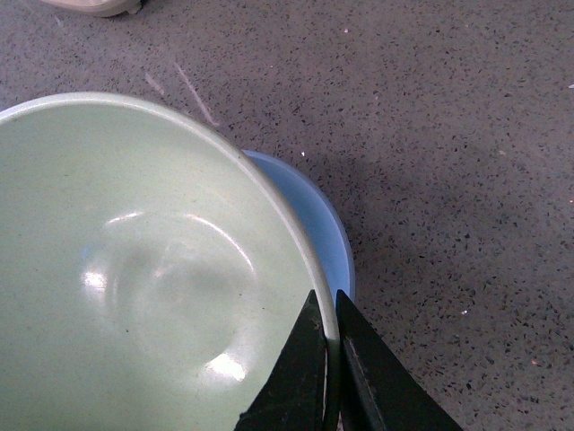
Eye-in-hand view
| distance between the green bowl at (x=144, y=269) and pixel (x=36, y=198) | 4.6 cm. |
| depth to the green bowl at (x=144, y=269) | 14.2 cm. |
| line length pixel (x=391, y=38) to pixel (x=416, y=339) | 18.9 cm. |
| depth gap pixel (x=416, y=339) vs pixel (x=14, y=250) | 5.2 cm. |
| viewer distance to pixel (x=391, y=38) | 23.4 cm. |
